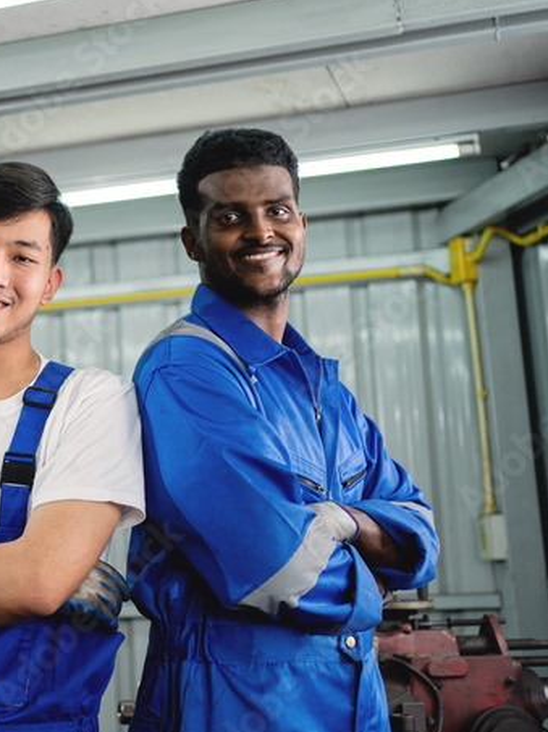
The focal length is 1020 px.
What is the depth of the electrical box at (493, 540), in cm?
562.5
